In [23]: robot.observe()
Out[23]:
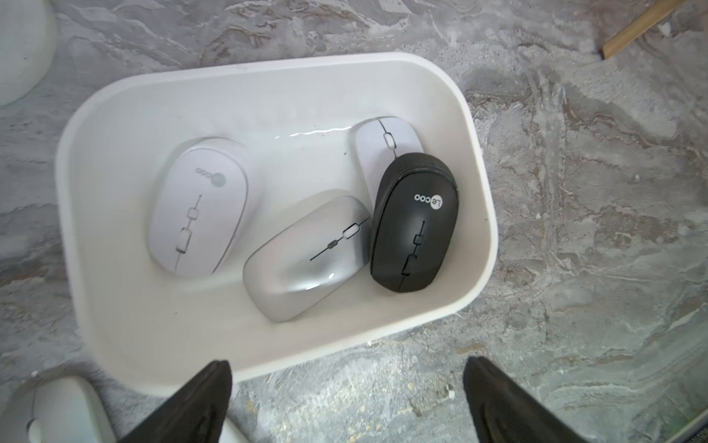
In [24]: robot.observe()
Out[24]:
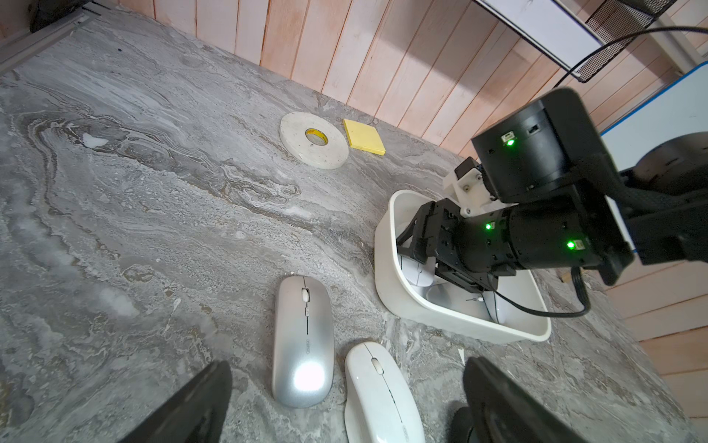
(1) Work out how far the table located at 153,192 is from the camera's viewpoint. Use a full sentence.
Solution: Relative to the camera, the table located at 153,192 sits at a depth of 10.3 inches.
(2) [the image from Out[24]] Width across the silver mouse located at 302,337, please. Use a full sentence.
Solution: A gripper closing on the silver mouse located at 302,337 needs an opening of about 2.1 inches.
